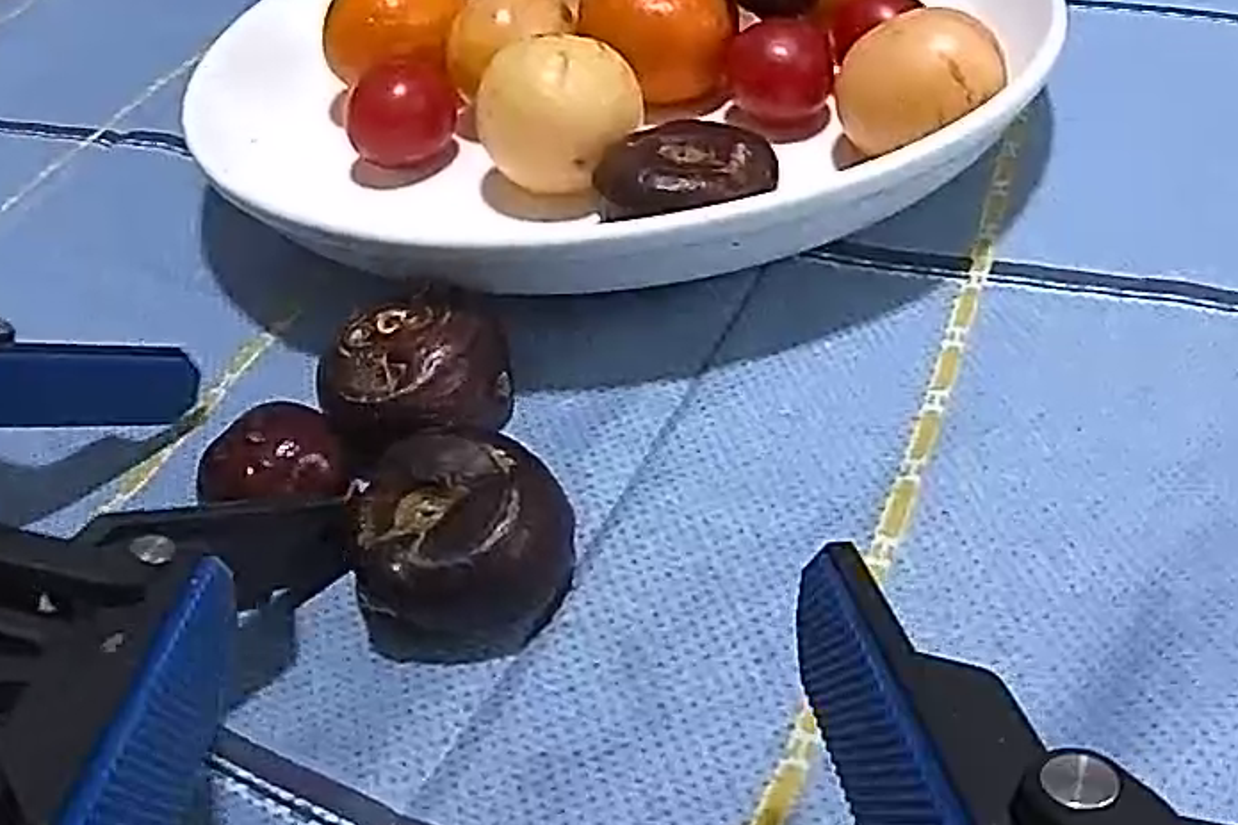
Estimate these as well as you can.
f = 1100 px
| the dark maroon chestnut seen at (460, 521) est. width | 3.8 centimeters |
| larger camera distance the orange seen at (658, 6) or the white plate seen at (608, 255) | The orange |
| the white plate seen at (608, 255) distance from the dark maroon chestnut seen at (460, 521) | 6.2 centimeters |
| the dark maroon chestnut seen at (460, 521) depth (from camera) | 18.3 centimeters |
